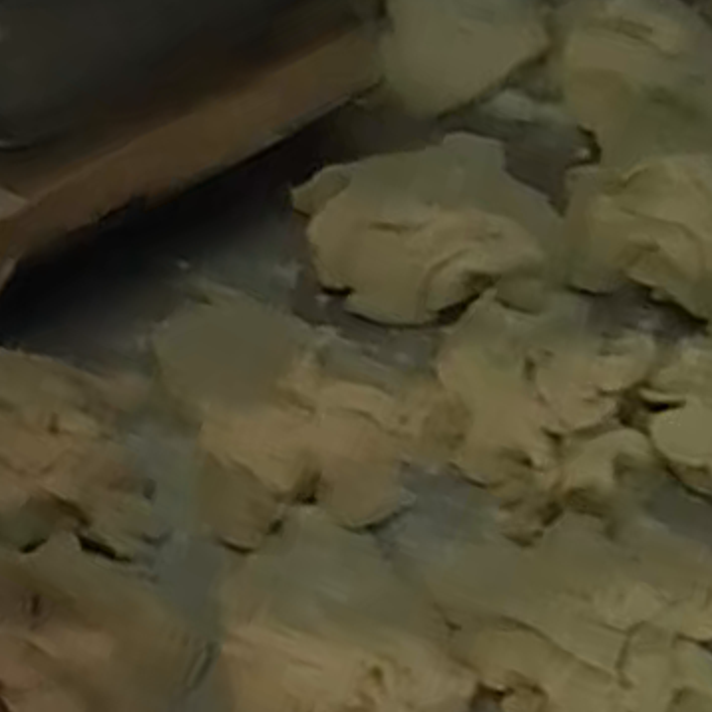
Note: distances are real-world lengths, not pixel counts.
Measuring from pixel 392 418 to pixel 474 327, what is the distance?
74 mm

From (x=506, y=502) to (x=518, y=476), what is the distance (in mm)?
15

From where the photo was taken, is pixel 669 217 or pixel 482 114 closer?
pixel 669 217

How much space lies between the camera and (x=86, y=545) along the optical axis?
0.624 m

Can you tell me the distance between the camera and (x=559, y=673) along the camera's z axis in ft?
1.948

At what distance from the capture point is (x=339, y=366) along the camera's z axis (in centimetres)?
66.4

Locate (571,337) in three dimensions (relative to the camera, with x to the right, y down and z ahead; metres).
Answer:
(0.112, -0.010, 0.672)

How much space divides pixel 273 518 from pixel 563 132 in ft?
1.102

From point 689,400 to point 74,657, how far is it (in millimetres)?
335

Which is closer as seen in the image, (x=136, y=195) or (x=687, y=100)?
(x=136, y=195)

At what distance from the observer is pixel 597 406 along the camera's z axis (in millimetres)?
652

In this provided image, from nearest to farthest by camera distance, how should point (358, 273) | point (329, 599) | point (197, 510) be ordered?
point (329, 599), point (197, 510), point (358, 273)

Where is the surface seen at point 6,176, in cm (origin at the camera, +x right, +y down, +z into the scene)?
(-18.2, -9.4, 65.5)

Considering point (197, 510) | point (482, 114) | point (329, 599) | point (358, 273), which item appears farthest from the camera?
point (482, 114)

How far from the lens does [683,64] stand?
0.782 m

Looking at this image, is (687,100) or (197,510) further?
(687,100)

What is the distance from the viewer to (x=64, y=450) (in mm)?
598

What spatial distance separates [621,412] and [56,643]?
310 mm

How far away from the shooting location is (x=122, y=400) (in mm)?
657

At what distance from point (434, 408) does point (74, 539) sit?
0.200m

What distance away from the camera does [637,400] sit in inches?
26.86

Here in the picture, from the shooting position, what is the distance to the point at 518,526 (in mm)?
670

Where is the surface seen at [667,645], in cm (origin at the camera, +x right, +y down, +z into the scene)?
(14.3, 13.3, 59.7)
